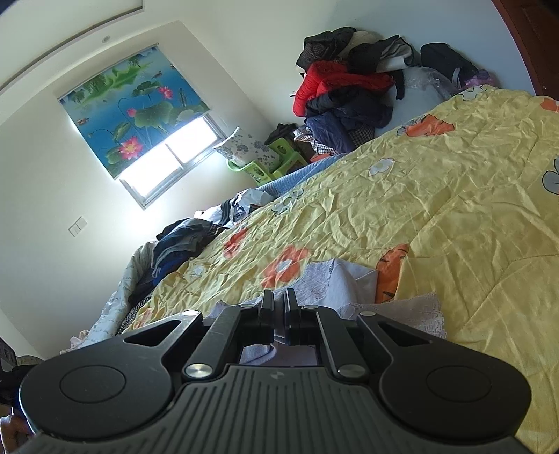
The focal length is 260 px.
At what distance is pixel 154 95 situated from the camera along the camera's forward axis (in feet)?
7.019

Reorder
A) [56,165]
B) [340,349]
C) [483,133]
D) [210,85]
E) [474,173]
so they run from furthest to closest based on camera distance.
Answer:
[210,85] → [56,165] → [483,133] → [474,173] → [340,349]

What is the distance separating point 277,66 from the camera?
83.63 inches

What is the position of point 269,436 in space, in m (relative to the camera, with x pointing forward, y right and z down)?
(0.037, -0.001, 0.037)

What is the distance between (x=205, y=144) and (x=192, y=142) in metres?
0.141

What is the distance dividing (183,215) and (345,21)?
2.159 metres

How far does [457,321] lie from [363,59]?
157.5 cm

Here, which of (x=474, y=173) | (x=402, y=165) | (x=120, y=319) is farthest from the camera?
(x=120, y=319)

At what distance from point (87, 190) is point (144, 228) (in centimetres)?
65.3

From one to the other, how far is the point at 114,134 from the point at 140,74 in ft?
2.457

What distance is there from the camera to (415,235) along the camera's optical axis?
0.272 metres

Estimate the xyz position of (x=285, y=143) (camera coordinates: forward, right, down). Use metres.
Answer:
(2.344, 0.090, -0.849)

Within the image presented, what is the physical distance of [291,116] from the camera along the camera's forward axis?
2518 millimetres

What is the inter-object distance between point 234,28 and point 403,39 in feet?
5.566

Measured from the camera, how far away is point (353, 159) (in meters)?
0.610

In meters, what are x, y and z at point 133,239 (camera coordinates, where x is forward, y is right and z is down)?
(2.033, -1.240, 0.048)

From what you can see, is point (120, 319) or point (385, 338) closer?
point (385, 338)

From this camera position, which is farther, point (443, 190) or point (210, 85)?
point (210, 85)

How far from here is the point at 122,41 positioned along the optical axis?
1896mm

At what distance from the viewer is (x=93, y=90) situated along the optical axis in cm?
179.0

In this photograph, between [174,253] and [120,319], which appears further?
[120,319]

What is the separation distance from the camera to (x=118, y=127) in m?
1.961

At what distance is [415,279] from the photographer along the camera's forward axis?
226mm
